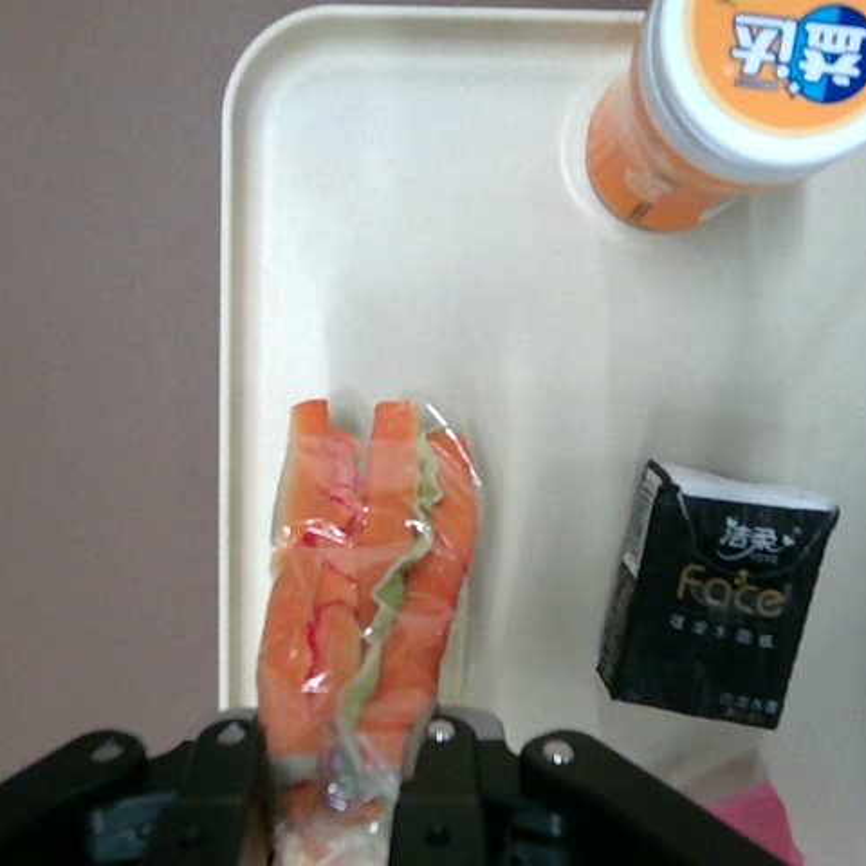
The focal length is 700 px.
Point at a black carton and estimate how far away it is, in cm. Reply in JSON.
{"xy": [718, 592], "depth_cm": 20.1}
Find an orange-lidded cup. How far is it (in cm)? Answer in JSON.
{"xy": [764, 89], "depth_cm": 13.5}
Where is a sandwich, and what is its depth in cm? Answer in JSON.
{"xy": [367, 596], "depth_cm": 14.0}
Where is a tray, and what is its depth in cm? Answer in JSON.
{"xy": [367, 235], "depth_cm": 22.2}
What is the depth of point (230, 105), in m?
0.210
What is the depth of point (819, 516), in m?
0.198
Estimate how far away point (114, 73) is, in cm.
22.2
